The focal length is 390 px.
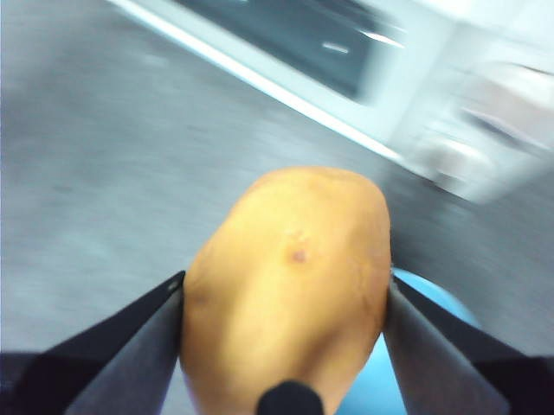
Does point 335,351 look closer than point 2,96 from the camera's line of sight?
Yes

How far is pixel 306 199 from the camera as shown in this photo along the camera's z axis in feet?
0.344

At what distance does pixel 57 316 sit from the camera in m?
0.306

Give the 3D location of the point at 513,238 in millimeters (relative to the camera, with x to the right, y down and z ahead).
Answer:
(176, 25, 302)

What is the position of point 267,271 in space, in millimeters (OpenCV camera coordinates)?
(-4, 16, 93)

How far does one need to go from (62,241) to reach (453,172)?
0.974ft

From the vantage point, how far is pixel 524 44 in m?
0.140

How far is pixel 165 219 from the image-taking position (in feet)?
1.049

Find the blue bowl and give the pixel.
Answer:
(430,293)

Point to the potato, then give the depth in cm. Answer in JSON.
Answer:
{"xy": [289, 277], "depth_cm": 9.1}

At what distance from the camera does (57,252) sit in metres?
0.318

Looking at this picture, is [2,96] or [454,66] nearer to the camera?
[454,66]

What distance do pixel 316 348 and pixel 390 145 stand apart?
0.221 m

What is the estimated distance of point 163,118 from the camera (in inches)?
13.42

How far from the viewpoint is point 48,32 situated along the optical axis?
1.209 ft

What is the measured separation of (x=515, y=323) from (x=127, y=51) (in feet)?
1.291

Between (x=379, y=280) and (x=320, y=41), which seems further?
(x=320, y=41)

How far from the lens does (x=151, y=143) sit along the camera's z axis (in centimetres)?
33.6

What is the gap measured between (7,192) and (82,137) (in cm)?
7.7
